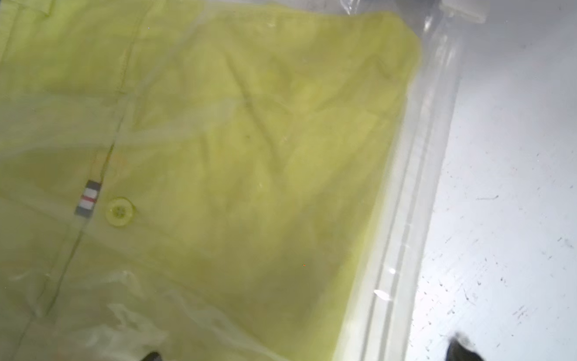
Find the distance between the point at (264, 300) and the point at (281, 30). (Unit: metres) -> About 0.153 m apart.
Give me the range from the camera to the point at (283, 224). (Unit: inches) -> It's 6.5 in away.
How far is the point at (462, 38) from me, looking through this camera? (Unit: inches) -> About 9.4 in.
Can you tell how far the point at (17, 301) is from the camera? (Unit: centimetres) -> 16.0 cm or so.
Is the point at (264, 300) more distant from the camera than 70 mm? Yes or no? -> Yes
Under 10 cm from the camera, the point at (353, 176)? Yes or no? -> No
